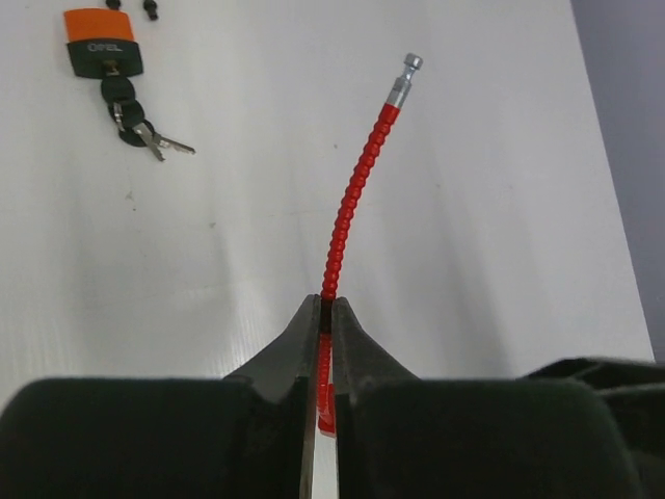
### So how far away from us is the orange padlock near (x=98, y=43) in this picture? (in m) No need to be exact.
0.27 m

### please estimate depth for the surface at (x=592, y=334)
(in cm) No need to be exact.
45 cm

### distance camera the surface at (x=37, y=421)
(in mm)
32 mm

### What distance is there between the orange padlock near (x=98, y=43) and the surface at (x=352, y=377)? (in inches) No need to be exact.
12 in

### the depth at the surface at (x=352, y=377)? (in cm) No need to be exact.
8 cm

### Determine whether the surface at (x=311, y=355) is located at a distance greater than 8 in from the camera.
no

